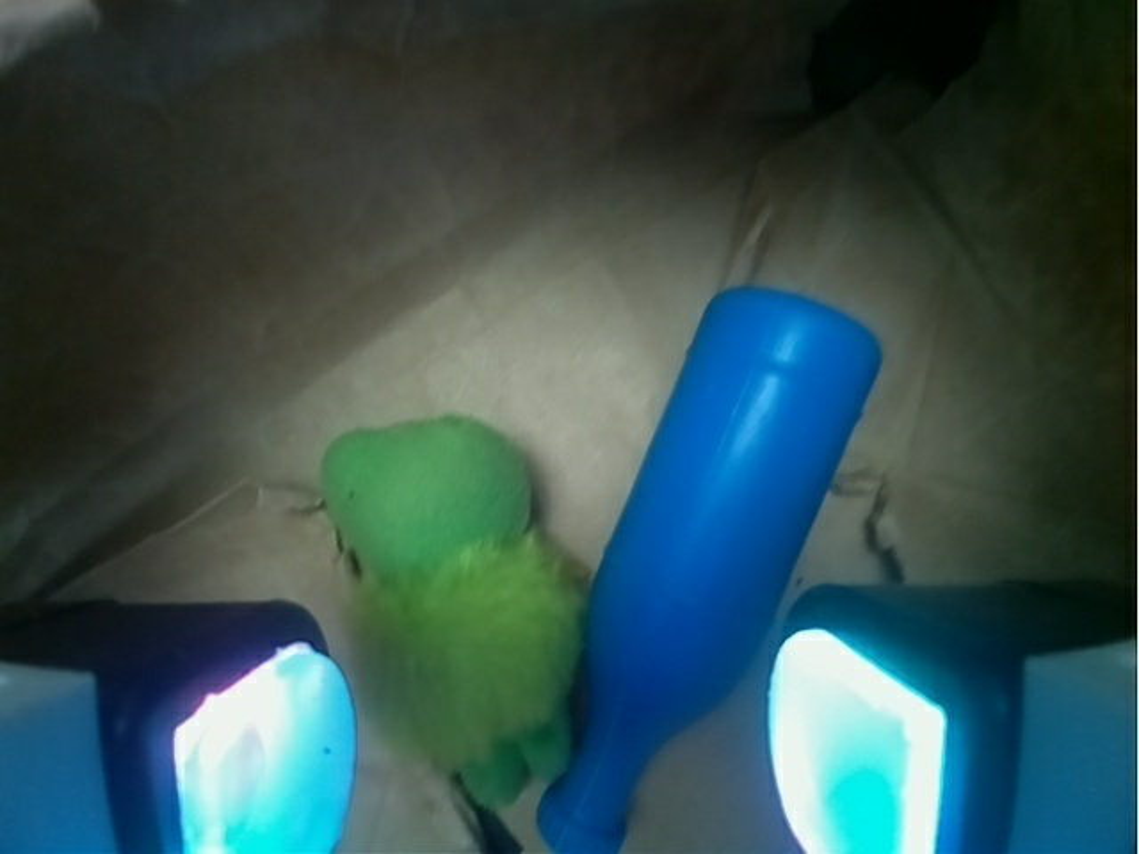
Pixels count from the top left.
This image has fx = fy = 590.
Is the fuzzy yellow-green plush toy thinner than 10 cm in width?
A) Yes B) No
A
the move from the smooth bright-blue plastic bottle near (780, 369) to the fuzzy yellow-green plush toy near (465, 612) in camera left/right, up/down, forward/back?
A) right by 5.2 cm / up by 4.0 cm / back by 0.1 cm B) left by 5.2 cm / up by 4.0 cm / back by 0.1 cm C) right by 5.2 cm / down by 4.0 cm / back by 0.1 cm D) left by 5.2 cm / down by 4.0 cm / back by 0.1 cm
D
